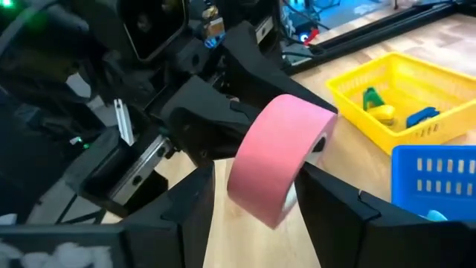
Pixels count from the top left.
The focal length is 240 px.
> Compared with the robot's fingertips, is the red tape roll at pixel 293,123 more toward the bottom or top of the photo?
top
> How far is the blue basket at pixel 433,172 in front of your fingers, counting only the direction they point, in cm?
9.7
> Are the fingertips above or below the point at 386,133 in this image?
below
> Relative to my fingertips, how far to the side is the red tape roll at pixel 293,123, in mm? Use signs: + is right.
+13
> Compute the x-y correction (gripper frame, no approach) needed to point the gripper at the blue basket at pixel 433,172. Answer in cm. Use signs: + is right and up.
+16.9, -5.5
